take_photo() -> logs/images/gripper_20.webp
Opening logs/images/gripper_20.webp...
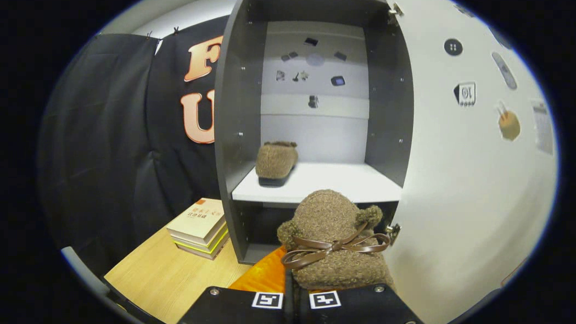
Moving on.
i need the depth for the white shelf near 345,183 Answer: 35.4 cm
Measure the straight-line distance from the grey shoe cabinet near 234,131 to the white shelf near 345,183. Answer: 24.8 cm
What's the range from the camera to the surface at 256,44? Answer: 37.5 cm
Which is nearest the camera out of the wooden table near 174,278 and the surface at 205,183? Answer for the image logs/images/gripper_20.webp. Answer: the wooden table near 174,278
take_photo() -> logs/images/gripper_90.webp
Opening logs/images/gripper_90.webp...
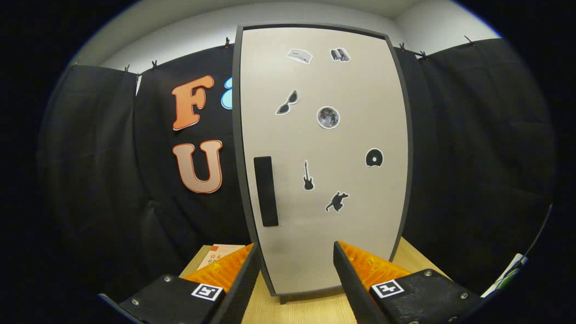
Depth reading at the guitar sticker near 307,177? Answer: 32.7 cm
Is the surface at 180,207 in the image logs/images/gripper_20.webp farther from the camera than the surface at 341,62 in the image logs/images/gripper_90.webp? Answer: yes
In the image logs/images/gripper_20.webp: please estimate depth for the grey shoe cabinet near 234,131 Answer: 32.1 cm
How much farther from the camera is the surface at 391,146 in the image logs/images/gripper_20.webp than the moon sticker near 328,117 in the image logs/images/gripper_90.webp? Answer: 5.7 cm
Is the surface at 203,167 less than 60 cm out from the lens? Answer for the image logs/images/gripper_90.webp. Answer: no
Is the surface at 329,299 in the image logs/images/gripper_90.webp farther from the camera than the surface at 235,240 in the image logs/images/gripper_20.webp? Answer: yes
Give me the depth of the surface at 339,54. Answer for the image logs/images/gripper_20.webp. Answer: 47.6 cm
